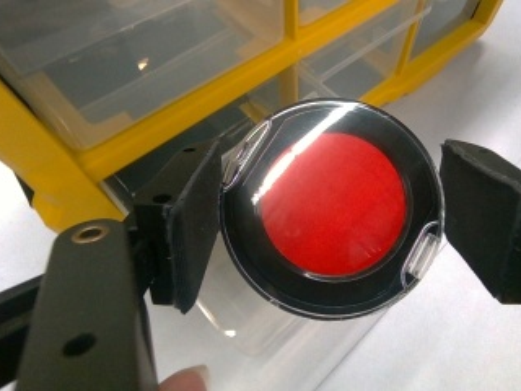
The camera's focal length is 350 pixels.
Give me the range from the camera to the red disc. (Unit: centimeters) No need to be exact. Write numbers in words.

nine centimetres

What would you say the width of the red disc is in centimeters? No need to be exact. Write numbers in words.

four centimetres

